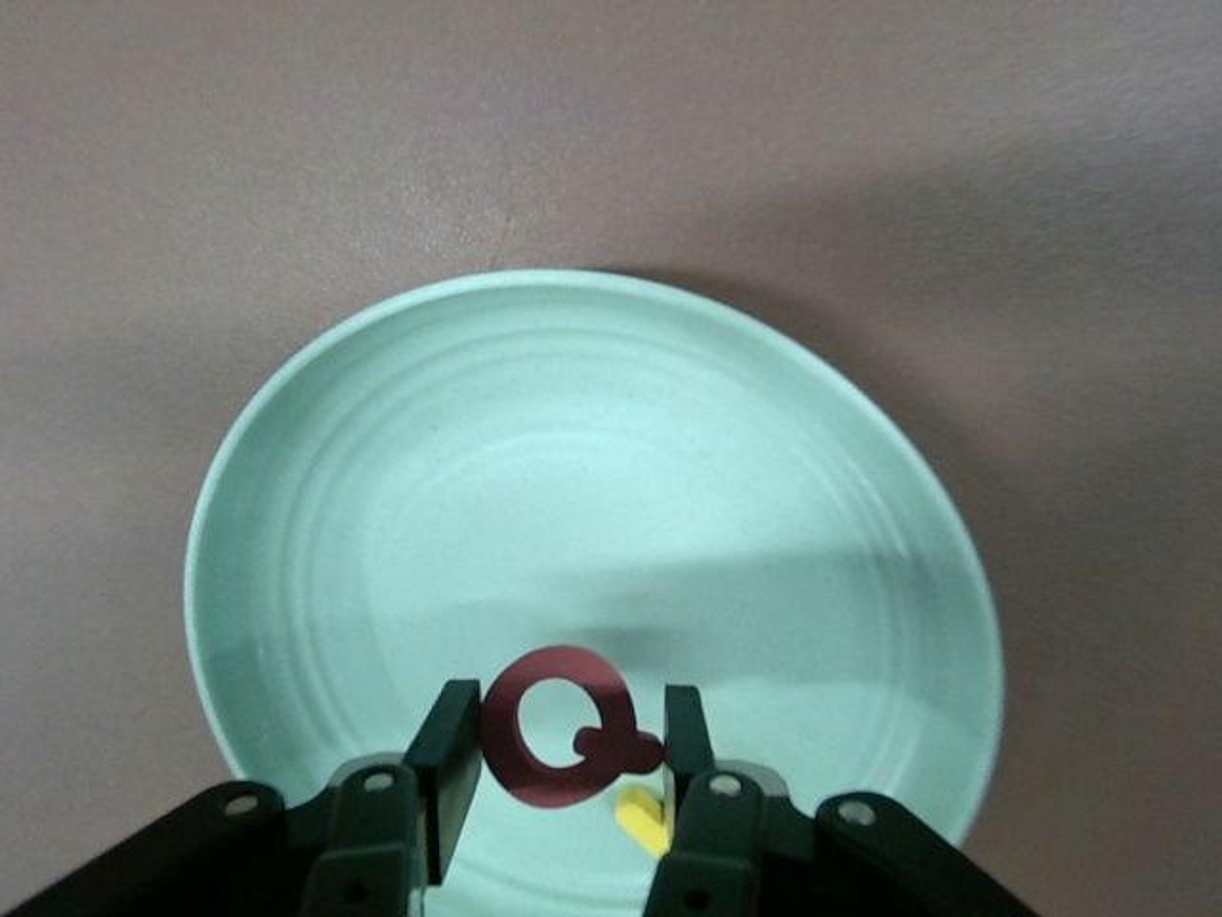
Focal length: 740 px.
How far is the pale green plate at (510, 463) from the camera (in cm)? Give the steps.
Actual size ≈ 18.2 cm
Edges: (193, 522), (980, 568)
Apparent size = √((980 - 193)² + (568 - 522)²) = 788 px
Depth = focal length · actual size / apparent size = 740 · 18.2 / 788 = 17.1 cm
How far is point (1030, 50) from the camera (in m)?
0.149
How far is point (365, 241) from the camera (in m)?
0.183
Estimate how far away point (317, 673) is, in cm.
21.5
